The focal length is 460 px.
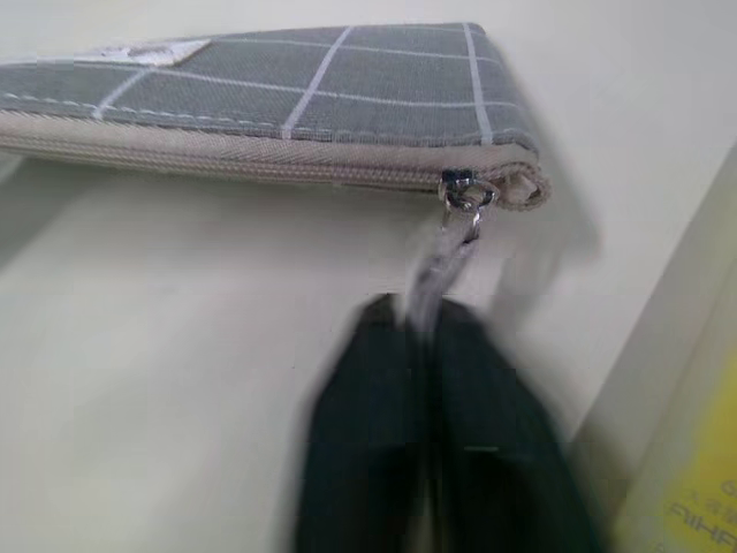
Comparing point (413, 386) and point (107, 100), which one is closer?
point (413, 386)

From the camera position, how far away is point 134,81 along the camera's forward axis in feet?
0.376

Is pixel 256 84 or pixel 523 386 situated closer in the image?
pixel 523 386

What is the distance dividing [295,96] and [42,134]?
0.057 metres

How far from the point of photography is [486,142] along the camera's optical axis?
0.299 feet

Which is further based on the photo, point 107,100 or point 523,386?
point 107,100

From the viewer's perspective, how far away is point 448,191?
0.096m

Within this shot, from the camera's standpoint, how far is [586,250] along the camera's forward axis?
116 millimetres

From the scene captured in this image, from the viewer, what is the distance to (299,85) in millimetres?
112

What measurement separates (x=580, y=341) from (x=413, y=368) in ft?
0.173

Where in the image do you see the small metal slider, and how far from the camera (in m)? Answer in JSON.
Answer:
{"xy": [462, 189], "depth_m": 0.094}

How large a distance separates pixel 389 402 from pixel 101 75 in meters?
0.114

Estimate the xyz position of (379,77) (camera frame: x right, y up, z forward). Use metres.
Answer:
(0.005, 0.053, 0.120)

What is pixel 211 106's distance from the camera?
0.333 feet

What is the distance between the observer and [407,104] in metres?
0.105

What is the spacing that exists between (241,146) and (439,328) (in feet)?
0.176

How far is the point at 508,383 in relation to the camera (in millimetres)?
69

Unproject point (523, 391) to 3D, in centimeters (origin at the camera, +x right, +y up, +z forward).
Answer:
(2.4, -1.7, 6.8)
